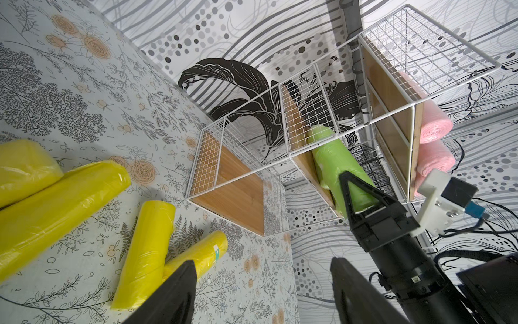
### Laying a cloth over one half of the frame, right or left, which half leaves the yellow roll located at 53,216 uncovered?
Right

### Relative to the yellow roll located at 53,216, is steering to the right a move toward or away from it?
Away from

